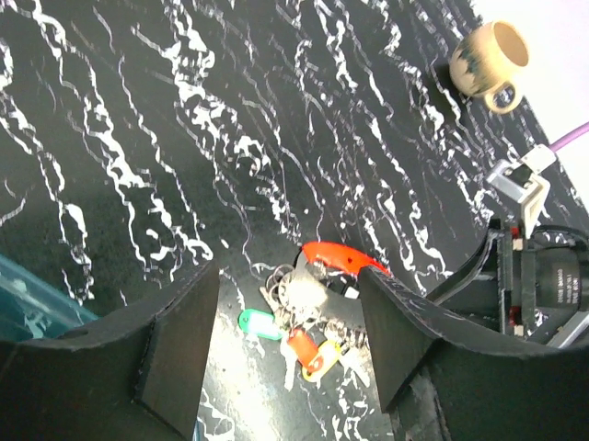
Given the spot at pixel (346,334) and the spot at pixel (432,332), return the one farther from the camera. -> The spot at pixel (346,334).
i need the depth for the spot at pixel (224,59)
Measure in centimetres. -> ~42.1 cm.
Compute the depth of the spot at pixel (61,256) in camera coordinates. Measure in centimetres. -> ~30.2 cm.
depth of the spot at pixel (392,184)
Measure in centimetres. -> ~47.6 cm.
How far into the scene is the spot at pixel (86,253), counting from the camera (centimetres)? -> ~31.1 cm.
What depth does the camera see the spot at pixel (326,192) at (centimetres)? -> ~42.9 cm.
